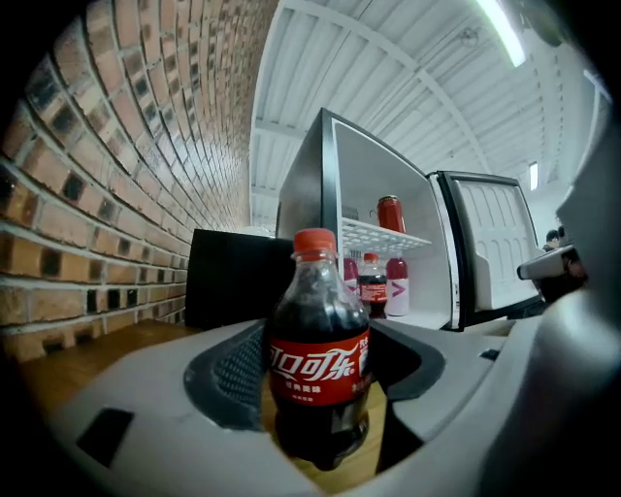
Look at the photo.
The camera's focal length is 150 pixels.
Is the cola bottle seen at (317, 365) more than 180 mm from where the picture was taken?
No

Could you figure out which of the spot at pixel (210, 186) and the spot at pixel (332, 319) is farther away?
The spot at pixel (210, 186)

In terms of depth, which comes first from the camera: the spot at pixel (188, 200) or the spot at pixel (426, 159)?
The spot at pixel (188, 200)

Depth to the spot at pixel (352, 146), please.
Around 282 mm

